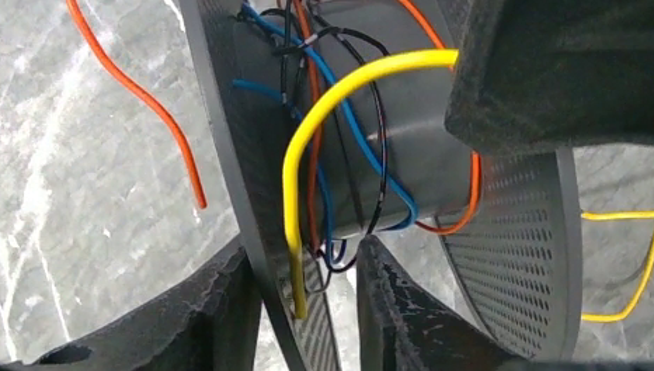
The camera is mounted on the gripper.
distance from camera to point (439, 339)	8.3 cm.
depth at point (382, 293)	10.2 cm.
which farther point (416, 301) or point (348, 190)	Point (348, 190).
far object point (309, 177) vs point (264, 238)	Point (309, 177).
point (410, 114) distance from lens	18.3 cm.
